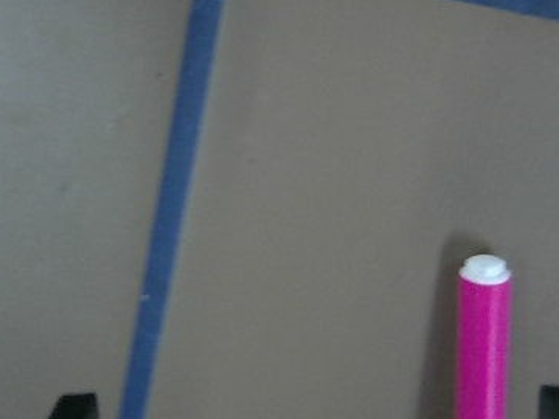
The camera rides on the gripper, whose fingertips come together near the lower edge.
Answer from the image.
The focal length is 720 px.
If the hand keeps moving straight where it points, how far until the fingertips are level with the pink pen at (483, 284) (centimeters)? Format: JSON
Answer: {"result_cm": 7.0}
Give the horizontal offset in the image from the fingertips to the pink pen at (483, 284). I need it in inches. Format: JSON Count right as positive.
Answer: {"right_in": 2.3}
